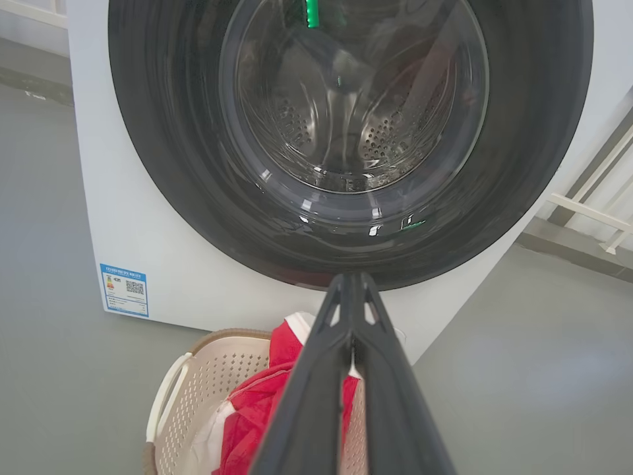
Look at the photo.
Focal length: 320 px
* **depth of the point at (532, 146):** 30 centimeters
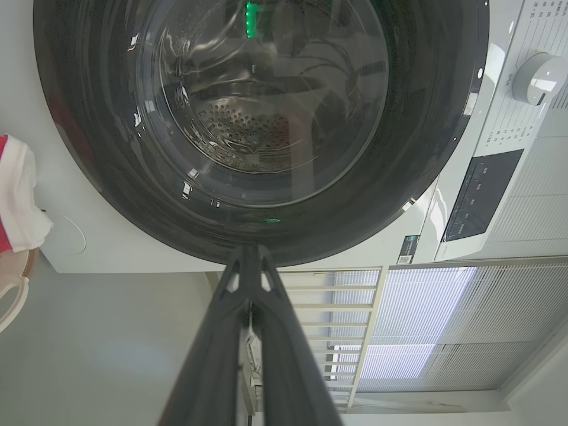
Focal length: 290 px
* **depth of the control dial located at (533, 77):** 32 centimeters
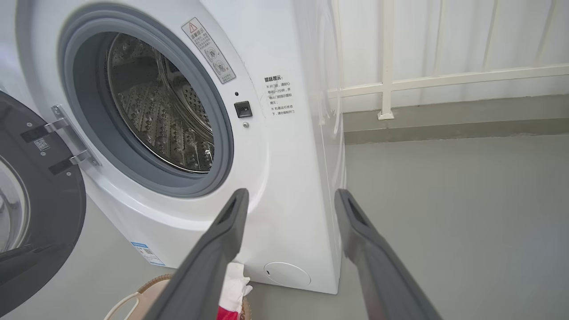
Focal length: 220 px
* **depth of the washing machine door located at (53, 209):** 39 centimeters
